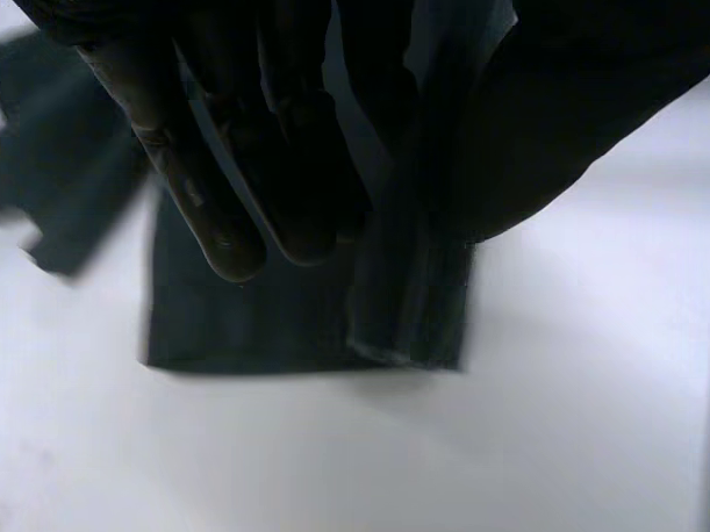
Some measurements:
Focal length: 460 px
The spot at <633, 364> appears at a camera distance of 21.9 cm.
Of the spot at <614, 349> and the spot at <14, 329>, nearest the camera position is the spot at <614, 349>.
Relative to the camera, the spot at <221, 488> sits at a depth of 22.7 cm.
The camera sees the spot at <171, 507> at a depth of 23.0 cm.
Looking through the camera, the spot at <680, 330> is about 22.2 cm away.
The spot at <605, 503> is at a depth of 20.0 cm.
